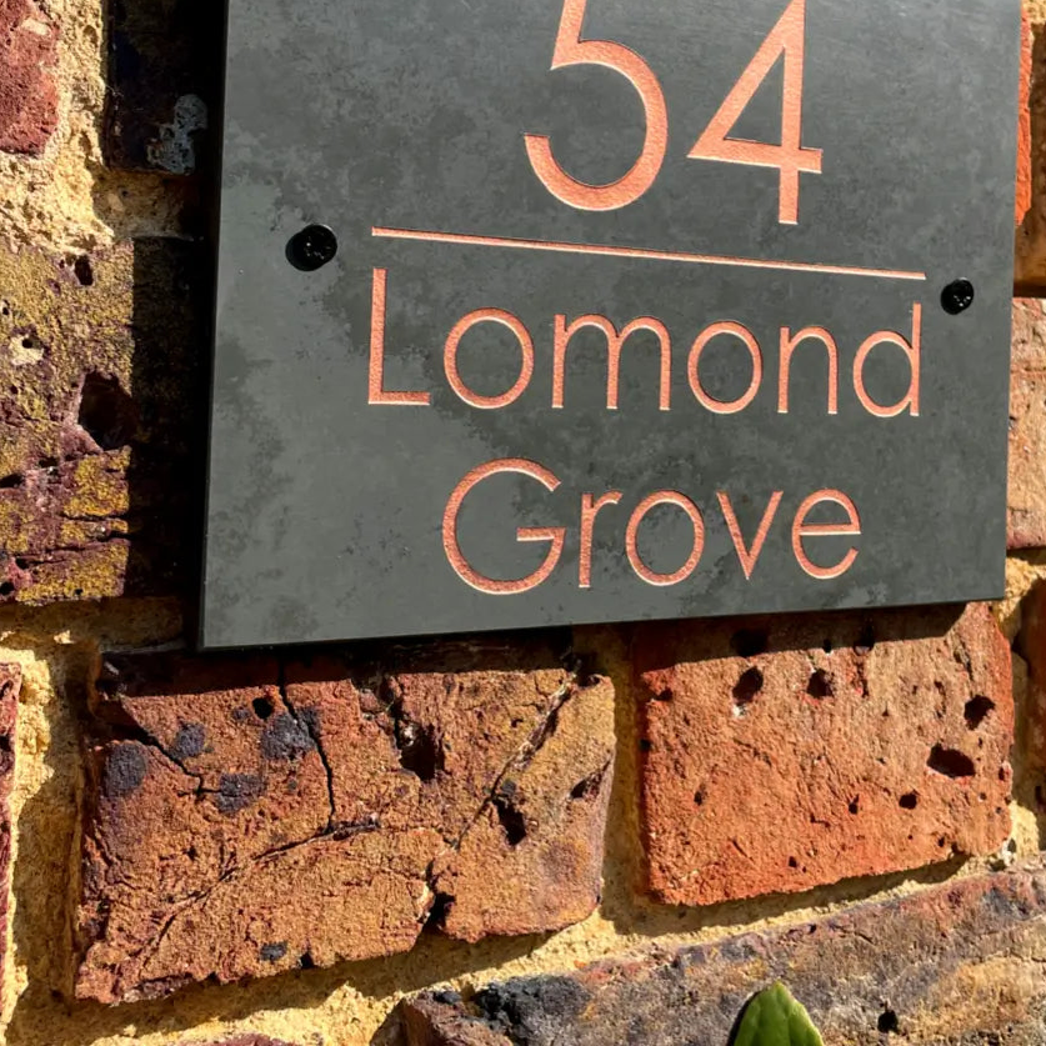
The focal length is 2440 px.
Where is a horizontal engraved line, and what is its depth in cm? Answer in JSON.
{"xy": [641, 254], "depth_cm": 53.1}
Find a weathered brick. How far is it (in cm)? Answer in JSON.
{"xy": [333, 811], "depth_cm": 50.8}
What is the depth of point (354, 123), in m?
0.496
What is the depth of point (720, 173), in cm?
54.4
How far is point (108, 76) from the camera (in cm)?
49.3
